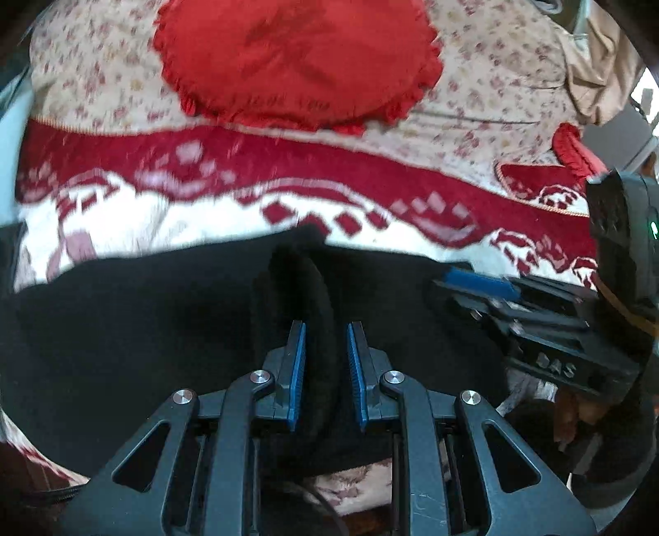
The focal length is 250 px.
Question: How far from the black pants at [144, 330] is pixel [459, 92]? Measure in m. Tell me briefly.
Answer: Between pixel [459, 92] and the black pants at [144, 330], the distance is 0.589 m.

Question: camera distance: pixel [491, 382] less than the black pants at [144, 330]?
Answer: no

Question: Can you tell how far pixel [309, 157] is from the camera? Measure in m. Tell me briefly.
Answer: From the lens, pixel [309, 157] is about 0.244 m away.

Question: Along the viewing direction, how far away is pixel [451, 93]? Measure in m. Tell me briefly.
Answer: The camera is separated from pixel [451, 93] by 0.362 m.

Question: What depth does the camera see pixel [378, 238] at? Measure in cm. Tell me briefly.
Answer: Pixel [378, 238] sits 20.9 cm from the camera.

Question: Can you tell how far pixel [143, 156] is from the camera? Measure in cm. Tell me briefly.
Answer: From the lens, pixel [143, 156] is about 19.6 cm away.

